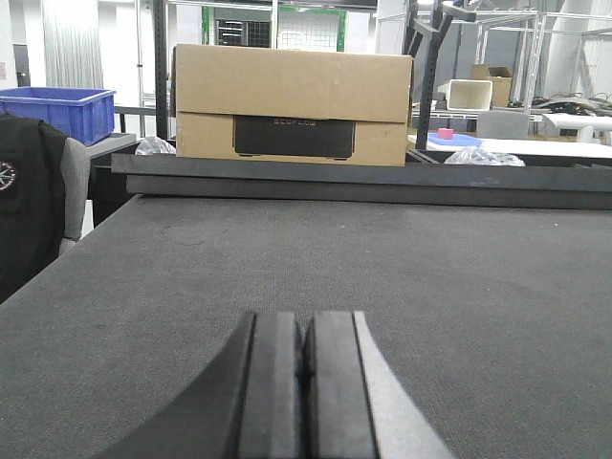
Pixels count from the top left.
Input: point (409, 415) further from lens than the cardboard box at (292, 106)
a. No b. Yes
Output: a. No
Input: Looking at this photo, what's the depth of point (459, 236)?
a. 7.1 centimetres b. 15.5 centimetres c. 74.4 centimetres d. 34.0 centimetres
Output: c. 74.4 centimetres
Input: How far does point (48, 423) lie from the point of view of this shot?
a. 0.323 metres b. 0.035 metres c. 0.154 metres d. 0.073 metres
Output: a. 0.323 metres
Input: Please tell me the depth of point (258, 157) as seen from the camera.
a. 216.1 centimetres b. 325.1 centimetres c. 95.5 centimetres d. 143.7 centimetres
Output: c. 95.5 centimetres
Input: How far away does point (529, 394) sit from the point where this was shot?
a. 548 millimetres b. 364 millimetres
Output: b. 364 millimetres
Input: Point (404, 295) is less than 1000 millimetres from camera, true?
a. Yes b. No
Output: a. Yes
